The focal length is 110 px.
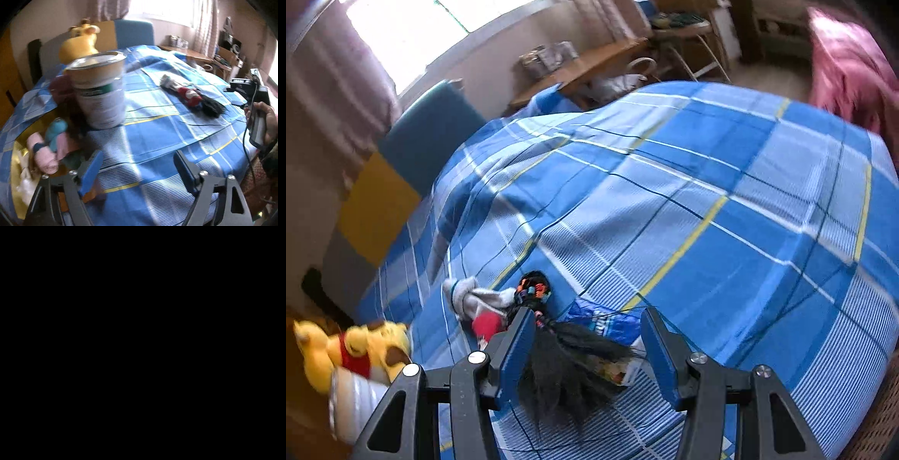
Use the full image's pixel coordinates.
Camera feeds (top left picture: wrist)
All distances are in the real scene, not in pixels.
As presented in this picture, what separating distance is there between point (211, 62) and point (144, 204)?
1435mm

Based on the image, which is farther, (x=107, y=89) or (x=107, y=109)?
(x=107, y=109)

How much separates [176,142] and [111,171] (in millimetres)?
161

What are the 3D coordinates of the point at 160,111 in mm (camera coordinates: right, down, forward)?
(66, -29, 311)

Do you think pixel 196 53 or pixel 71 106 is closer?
pixel 71 106

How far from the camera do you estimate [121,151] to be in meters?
0.223

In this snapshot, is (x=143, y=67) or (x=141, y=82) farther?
(x=143, y=67)

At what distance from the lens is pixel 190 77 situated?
1.603ft

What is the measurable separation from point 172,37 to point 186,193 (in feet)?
5.179

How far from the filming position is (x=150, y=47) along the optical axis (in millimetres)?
791

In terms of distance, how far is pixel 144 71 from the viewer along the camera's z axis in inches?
20.21

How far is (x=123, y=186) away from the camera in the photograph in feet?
0.561

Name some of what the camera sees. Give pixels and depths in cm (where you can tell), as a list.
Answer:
- blue checked bedsheet [156,132]: 26.1 cm
- gold box [17,175]
- yellow plush bear [80,43]: 18.1 cm
- small doll [189,95]: 31.8 cm
- tall tin can [100,90]: 18.5 cm

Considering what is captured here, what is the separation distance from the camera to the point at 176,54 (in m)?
0.815

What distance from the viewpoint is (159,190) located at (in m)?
0.163

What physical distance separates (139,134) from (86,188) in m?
0.200

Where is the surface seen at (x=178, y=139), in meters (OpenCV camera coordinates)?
(0.100, 0.045, 0.245)

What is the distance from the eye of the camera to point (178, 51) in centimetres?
82.9
